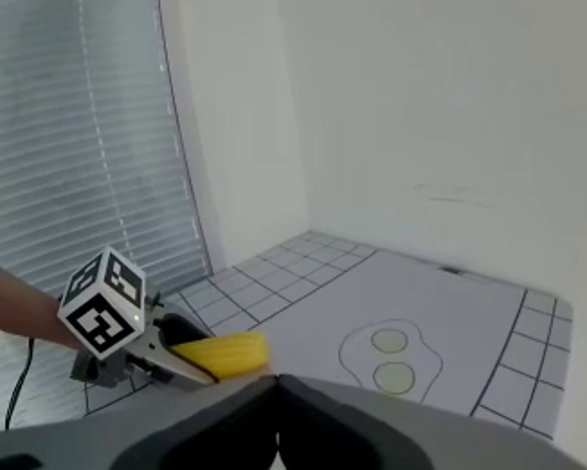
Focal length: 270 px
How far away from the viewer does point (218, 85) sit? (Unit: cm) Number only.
52.5
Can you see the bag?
no
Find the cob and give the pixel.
(222, 357)
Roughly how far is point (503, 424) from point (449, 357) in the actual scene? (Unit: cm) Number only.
10.1
